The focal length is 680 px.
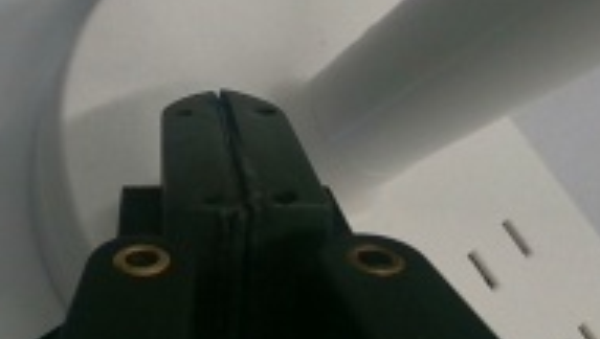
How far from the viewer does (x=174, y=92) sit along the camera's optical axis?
4.75 inches

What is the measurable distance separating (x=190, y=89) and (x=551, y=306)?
82 millimetres

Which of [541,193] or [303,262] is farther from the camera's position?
[541,193]

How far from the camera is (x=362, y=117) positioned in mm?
108

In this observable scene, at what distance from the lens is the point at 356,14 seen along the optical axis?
0.492 feet

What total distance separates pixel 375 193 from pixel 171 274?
0.237 feet

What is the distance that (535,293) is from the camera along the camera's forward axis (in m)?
0.147

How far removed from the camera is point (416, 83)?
0.320ft

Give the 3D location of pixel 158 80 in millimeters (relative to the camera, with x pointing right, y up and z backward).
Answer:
(-25, 16, -120)

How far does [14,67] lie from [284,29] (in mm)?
58

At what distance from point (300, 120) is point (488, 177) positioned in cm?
6.4

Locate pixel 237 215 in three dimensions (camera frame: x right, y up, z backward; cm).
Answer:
(-0.7, -0.5, -7.7)

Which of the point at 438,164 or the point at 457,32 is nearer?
the point at 457,32

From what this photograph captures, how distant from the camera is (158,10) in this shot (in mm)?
125

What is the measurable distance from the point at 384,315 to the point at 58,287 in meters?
0.077

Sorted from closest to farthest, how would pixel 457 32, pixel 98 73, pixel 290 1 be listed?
1. pixel 457 32
2. pixel 98 73
3. pixel 290 1

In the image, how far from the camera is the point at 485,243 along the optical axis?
14.5cm

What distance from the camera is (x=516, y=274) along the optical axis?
14.6 centimetres

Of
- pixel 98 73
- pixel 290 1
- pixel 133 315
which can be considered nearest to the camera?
pixel 133 315

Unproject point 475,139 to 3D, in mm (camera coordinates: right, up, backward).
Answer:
(36, 7, -154)

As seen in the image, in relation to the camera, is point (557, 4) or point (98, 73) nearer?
point (557, 4)

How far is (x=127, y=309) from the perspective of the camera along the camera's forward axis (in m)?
0.063

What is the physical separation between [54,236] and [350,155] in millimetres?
53
